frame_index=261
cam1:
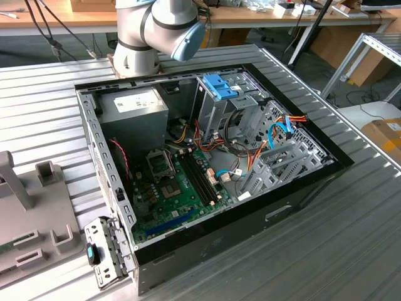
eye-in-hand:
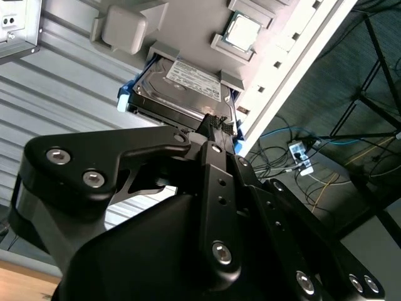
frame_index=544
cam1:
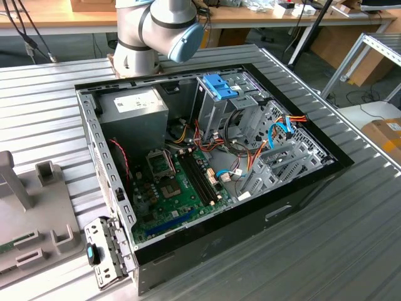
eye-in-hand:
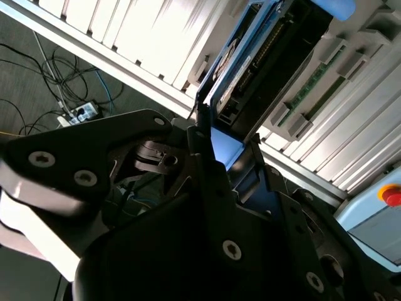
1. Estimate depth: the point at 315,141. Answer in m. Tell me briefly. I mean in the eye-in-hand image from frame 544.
Roughly 0.420 m.
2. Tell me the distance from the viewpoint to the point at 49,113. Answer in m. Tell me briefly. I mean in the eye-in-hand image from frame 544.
Approximately 1.327 m.
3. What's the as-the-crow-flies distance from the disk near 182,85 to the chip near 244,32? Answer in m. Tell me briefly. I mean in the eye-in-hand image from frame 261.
roughly 0.115 m
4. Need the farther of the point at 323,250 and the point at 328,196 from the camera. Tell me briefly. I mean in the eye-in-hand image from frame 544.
Looks like the point at 328,196.
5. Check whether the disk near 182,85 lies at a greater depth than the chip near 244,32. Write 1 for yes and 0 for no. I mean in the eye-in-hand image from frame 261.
0
